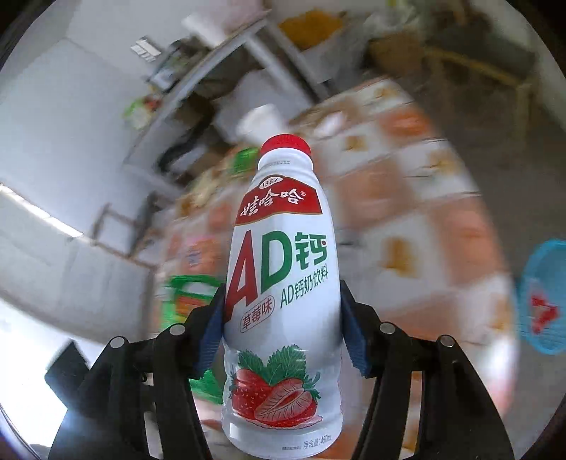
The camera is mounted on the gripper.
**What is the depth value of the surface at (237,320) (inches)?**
3.8 inches

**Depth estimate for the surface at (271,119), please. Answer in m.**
0.356 meters

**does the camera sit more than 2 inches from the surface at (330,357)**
Yep

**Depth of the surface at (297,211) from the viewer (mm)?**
114 millimeters

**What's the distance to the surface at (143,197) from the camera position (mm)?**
1621 millimeters

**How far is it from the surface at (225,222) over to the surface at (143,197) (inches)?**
64.5 inches

